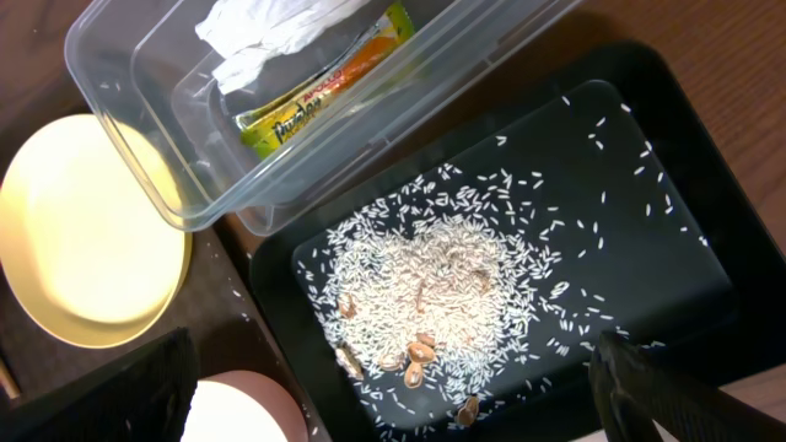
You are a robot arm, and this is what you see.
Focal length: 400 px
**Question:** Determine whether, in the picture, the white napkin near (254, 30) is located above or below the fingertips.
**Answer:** above

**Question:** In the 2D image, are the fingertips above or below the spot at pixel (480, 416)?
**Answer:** above

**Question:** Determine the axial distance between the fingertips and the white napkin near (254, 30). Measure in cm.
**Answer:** approx. 21.6 cm

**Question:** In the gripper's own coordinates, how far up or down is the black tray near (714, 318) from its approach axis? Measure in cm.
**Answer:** down 7.9 cm

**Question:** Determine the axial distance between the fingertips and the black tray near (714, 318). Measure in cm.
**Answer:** approx. 11.8 cm

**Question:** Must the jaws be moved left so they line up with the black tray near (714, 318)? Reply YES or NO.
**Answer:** NO

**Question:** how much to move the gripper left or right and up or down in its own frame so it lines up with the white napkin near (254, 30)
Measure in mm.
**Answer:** left 90 mm, up 76 mm

